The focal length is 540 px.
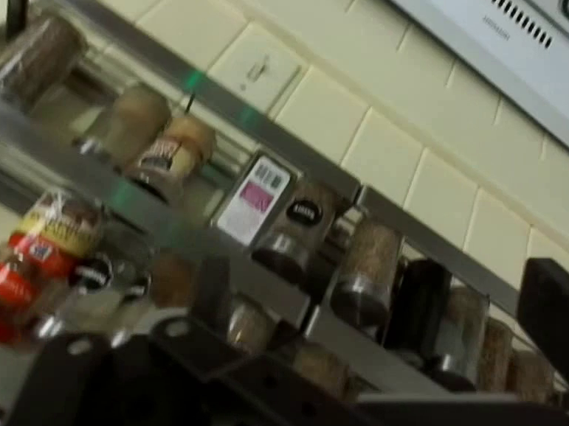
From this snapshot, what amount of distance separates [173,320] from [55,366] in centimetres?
2.5

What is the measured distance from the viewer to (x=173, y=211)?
0.37 metres

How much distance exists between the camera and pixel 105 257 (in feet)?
1.23

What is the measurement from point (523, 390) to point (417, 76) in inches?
15.87

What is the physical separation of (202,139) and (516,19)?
0.55 meters

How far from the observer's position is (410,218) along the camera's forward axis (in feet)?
1.52

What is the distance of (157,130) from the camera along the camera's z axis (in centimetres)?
42.6

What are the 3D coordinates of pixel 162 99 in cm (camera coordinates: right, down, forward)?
(-9.7, -9.0, 42.8)

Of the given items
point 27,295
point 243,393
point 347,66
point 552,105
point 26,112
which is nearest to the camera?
point 243,393

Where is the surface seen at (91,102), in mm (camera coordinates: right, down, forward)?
(-165, -94, 457)

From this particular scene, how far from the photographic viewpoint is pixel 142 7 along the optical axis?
1.835 ft

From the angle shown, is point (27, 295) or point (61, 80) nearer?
point (27, 295)

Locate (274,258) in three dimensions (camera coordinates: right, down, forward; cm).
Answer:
(-0.7, 3.4, 40.1)

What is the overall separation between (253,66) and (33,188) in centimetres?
28.1

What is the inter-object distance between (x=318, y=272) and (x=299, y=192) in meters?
0.07

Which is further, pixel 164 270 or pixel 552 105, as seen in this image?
pixel 552 105

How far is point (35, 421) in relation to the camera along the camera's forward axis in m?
0.09

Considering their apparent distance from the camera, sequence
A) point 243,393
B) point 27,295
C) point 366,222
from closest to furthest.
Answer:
point 243,393 < point 27,295 < point 366,222

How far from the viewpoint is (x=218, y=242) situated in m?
0.37

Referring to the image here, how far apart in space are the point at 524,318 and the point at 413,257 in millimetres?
337

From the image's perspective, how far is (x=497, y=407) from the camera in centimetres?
9.6

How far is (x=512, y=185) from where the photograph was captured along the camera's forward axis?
2.314 feet

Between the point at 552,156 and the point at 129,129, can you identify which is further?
the point at 552,156
